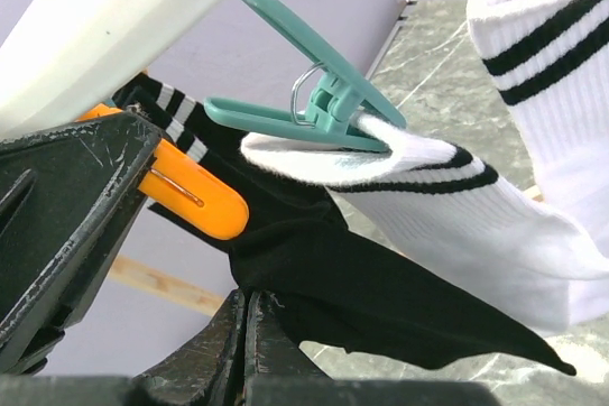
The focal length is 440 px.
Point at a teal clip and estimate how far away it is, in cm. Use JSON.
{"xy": [341, 93], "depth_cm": 12.6}
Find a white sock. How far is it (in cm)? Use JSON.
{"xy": [446, 210], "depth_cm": 13.9}
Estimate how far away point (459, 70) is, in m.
0.597
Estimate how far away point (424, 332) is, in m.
0.160
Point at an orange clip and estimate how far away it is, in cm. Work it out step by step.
Pixel: (184, 187)
Endpoints: (180, 217), (210, 172)
Size in the image = √((210 - 180)² + (217 - 172)²) = 54 px
Physical size ≈ 1.6 cm
Distance from the camera = focal length × physical size / size in the image = 440 × 1.6 / 54 = 13.0 cm
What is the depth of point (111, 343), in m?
0.668
